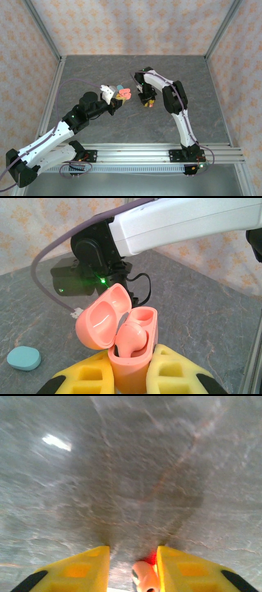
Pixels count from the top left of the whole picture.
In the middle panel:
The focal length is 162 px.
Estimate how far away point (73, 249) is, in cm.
22.1
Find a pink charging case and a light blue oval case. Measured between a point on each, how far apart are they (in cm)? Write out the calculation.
Pink charging case: at (127, 371), depth ~ 6.9 cm
Light blue oval case: at (23, 357), depth ~ 31.4 cm
Gap in the image plane ~ 22.5 cm
Depth gap = 31.4 - 6.9 = 24.5 cm
Distance = sqrt(gap in the image plane**2 + depth gap**2) = sqrt(22.5**2 + 24.5**2) = 33.3 cm
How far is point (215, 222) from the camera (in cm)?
18.1
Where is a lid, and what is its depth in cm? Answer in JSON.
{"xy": [102, 320], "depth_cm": 8.2}
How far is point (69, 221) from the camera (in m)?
0.62
